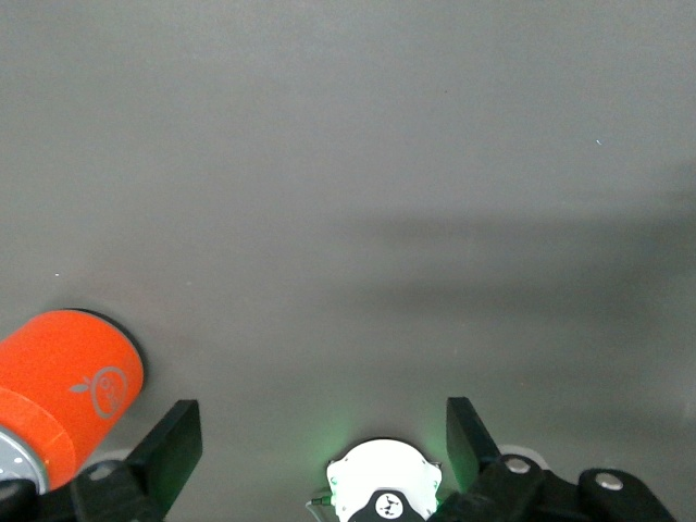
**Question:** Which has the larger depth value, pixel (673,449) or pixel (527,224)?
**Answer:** Pixel (673,449).

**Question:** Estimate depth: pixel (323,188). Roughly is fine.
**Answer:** 52 centimetres.

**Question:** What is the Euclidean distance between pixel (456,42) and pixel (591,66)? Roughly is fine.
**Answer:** 15 centimetres.

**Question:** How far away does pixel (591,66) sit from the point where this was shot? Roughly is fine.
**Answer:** 46 centimetres.

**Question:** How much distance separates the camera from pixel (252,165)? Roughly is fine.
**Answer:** 51 centimetres.

